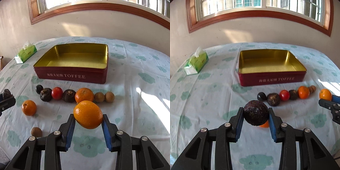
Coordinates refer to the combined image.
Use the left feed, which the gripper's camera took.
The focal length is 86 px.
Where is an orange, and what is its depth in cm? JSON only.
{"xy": [88, 114], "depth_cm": 9.8}
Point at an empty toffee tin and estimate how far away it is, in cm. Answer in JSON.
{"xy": [73, 76], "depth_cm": 22.8}
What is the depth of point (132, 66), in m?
0.276
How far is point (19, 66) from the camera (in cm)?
35.6
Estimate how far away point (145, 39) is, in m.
0.450
